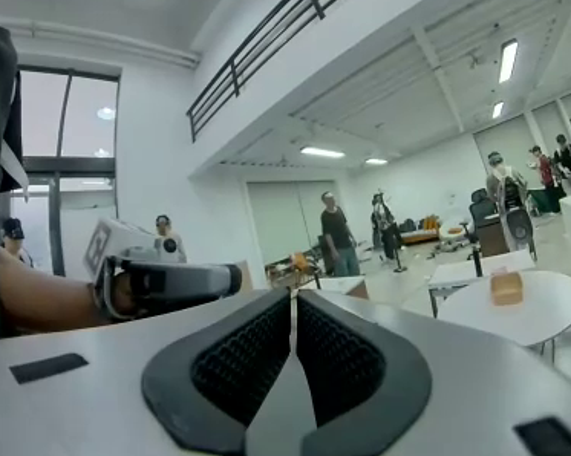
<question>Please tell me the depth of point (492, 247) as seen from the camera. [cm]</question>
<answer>265.2 centimeters.</answer>
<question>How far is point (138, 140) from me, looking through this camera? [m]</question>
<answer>3.195 meters.</answer>
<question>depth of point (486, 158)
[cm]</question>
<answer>433.2 centimeters.</answer>
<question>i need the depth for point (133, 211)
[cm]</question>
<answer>315.8 centimeters.</answer>
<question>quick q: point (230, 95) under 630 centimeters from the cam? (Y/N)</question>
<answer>Y.</answer>
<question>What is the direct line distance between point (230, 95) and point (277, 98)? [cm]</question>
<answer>118.2 centimeters.</answer>
